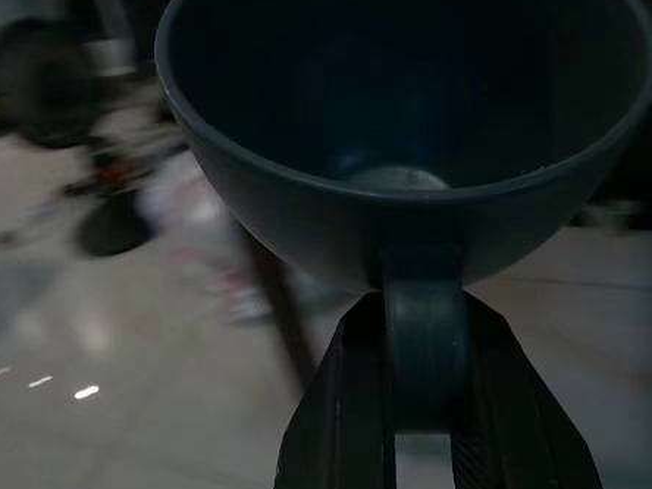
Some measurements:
Q1. Distance of pixel column 626, row 429 from the lens, in metres? A rough figure will do.
A1. 0.85 metres.

Q2. I'm wondering how far pixel column 500, row 244 is from pixel column 404, row 201. (in metres) A rough figure will do.
A2. 0.02 metres.

Q3. Is it more than 0.2 metres from the camera to pixel column 391, row 262? Return a boolean.
A3. False

